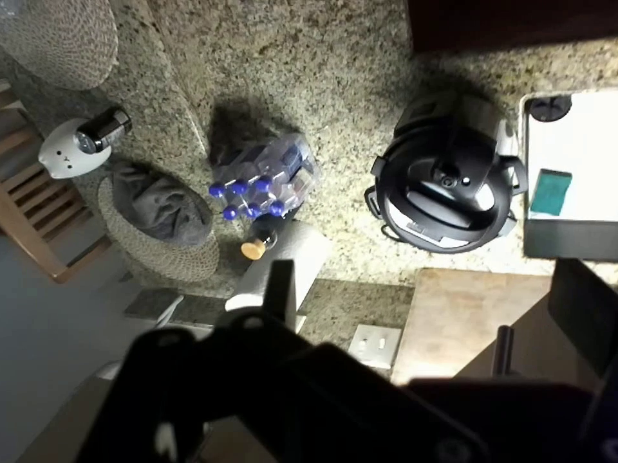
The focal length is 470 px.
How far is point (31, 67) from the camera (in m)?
1.083
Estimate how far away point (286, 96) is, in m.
1.019
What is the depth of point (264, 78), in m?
1.009
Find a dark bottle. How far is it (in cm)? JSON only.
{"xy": [266, 229], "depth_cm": 110.7}
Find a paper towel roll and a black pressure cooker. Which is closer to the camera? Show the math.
Paper towel roll: at (302, 245), depth: about 123.3 cm
Black pressure cooker: at (449, 175), depth: about 73.6 cm
Comparison: 73.6 < 123.3
Answer: black pressure cooker
